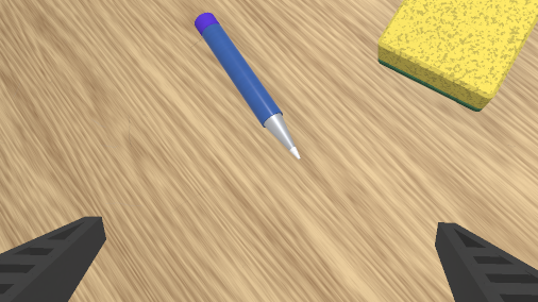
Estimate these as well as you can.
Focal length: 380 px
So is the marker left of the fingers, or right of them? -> left
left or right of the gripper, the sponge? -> right
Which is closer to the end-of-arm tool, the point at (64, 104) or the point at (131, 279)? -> point at (131, 279)
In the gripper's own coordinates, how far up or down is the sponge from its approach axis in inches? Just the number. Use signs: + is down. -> -1.6
